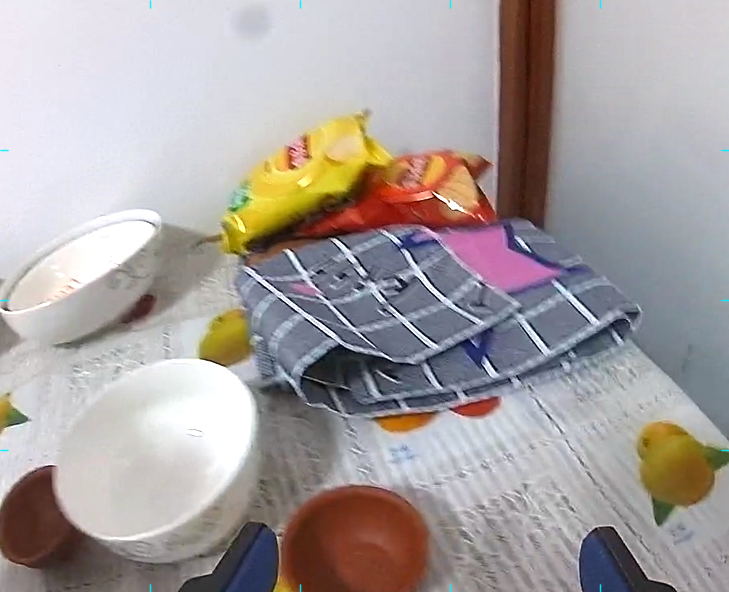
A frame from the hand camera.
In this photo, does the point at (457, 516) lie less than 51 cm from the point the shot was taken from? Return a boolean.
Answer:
true
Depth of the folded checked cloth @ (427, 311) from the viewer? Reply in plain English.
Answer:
Somewhere near 35.8 cm.
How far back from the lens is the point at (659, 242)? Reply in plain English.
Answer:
Somewhere near 45.2 cm.
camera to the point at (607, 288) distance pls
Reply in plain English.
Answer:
Roughly 32.8 cm from the viewpoint.
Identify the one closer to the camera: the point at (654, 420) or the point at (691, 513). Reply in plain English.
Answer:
It's the point at (691, 513).
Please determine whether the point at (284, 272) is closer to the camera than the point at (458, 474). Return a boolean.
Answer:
false
